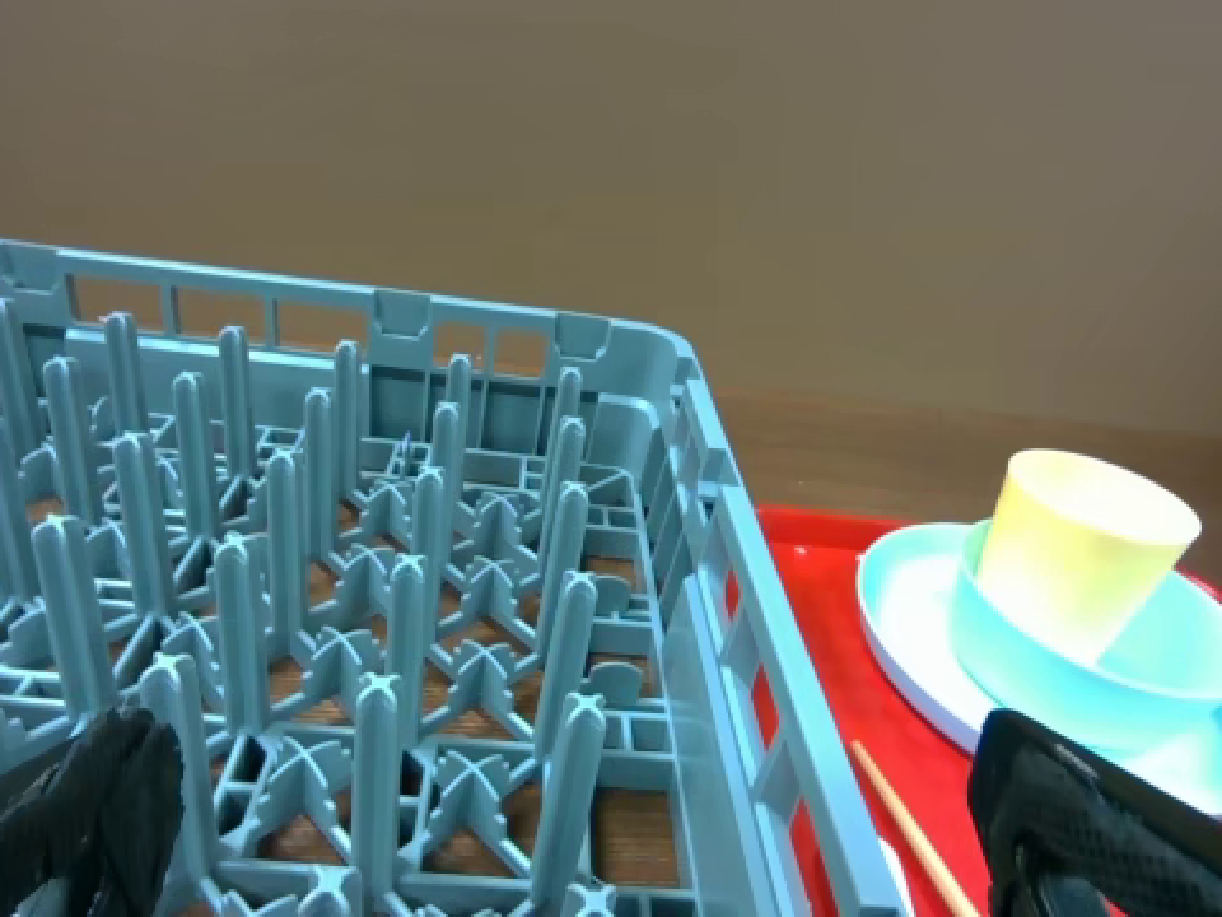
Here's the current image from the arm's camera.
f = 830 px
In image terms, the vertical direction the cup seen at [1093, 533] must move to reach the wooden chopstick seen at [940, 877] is down.
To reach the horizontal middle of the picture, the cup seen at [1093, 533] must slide left.
